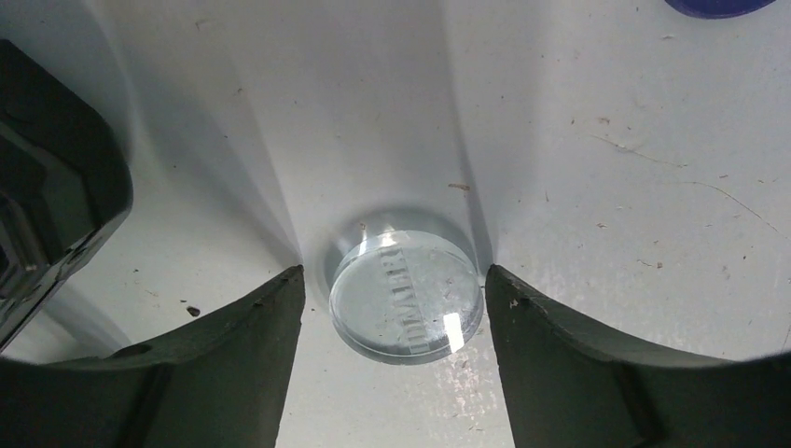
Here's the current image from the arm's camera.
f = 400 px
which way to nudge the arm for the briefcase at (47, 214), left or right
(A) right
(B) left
B
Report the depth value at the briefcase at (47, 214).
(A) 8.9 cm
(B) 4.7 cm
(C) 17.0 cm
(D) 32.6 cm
A
